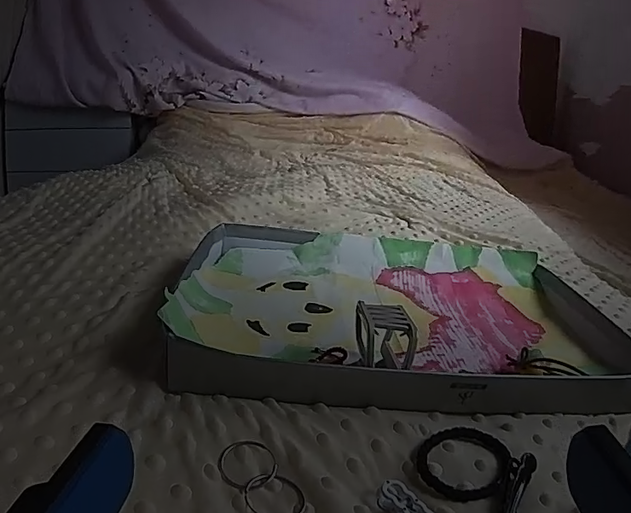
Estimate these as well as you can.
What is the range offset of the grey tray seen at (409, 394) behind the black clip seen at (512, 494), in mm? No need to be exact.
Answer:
62 mm.
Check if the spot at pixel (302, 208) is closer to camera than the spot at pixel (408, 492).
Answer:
No.
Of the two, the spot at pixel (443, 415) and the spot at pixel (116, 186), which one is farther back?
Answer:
The spot at pixel (116, 186).
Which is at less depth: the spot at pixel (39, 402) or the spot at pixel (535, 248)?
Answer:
The spot at pixel (39, 402).
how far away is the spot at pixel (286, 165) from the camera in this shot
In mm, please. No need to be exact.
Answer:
1023 mm.
